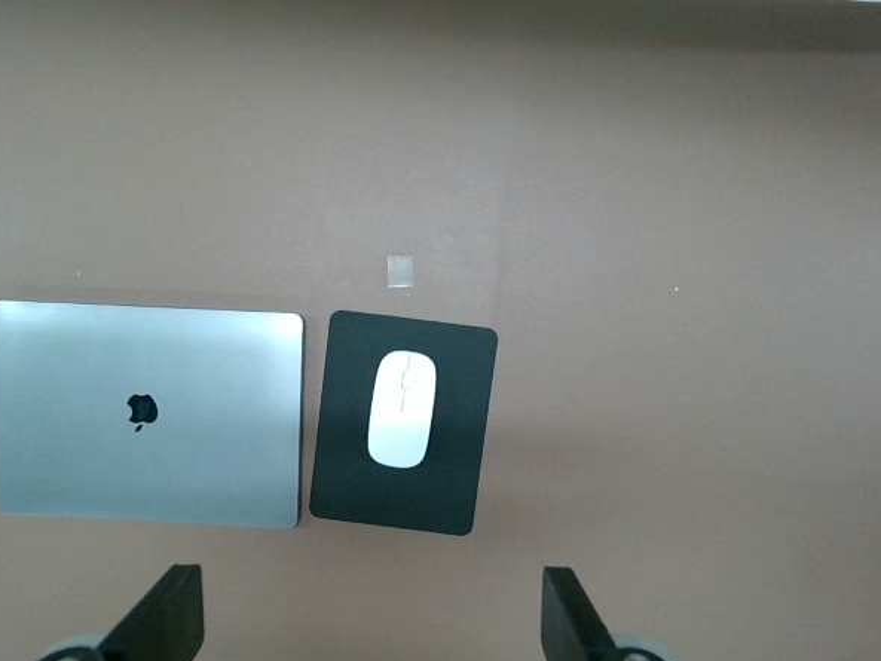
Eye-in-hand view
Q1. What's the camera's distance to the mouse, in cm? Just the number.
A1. 56.2

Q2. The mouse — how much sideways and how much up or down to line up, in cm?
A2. 0.3 to the right; 0.1 up

